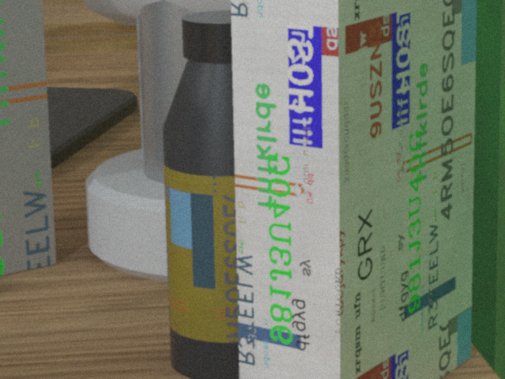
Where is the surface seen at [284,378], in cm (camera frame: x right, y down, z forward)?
(1.0, 6.0, 50.6)

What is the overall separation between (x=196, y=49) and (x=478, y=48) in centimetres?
141.4

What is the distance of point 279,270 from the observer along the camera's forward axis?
1.631 ft

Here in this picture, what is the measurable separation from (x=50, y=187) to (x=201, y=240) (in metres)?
0.156

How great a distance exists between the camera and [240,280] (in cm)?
50.7

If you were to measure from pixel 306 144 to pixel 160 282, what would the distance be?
199 millimetres

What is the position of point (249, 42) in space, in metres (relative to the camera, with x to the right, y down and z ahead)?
(-0.001, -0.044, 0.485)

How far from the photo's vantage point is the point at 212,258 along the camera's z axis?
1.782 ft

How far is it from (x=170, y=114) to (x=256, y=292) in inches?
3.04

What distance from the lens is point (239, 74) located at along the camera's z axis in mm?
489

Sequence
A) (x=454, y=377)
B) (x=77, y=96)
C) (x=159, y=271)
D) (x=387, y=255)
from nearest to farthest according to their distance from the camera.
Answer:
(x=387, y=255) < (x=454, y=377) < (x=159, y=271) < (x=77, y=96)

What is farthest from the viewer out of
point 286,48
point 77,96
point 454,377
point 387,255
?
point 77,96

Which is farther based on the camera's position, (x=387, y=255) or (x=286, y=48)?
(x=387, y=255)

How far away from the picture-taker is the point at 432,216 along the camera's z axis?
0.532m

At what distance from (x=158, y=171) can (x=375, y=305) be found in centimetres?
19.9

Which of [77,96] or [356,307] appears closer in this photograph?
[356,307]

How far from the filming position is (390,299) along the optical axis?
515 mm

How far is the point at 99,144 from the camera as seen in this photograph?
0.913 meters

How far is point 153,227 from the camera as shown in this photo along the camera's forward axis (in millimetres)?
658

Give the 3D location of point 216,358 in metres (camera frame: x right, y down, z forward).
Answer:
(-0.012, 0.058, 0.552)

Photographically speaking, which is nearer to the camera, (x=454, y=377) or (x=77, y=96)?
(x=454, y=377)

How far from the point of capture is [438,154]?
1.739 ft

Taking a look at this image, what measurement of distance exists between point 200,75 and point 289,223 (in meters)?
0.073
